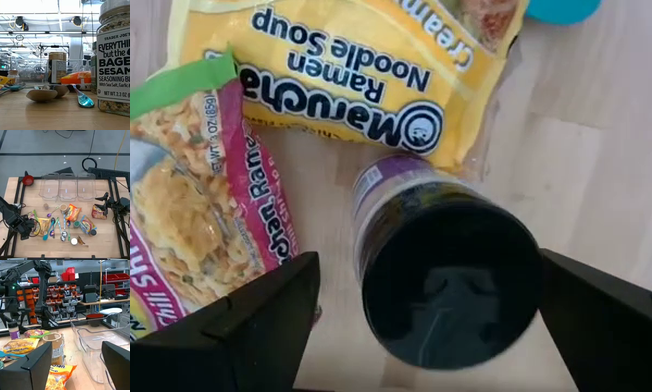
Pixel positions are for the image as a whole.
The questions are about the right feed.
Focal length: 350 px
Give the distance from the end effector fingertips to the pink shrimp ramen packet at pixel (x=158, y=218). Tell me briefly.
Looks like 0.105 m.
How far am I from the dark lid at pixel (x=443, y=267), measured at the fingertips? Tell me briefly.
About 0.023 m.
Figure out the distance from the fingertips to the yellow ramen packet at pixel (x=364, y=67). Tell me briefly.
roughly 0.082 m
